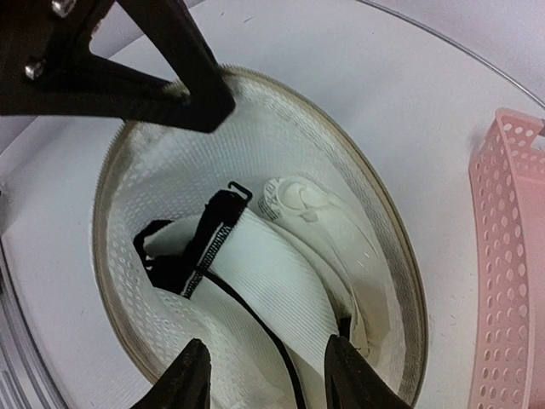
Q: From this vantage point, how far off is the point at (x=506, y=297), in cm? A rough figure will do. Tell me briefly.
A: The point at (x=506, y=297) sits 16 centimeters from the camera.
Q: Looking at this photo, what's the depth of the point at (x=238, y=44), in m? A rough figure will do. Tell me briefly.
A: In camera coordinates, the point at (x=238, y=44) has a depth of 0.39 meters.
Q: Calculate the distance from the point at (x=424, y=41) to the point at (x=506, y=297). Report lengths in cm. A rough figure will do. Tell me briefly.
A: The 3D distance between the point at (x=424, y=41) and the point at (x=506, y=297) comes to 39 centimeters.
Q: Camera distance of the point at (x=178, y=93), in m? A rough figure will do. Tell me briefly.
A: The camera is separated from the point at (x=178, y=93) by 0.09 meters.
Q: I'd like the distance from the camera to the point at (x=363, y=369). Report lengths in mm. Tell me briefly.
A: From the viewpoint of this photo, the point at (x=363, y=369) is 69 millimeters away.
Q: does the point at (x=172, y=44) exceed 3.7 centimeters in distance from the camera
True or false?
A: True.
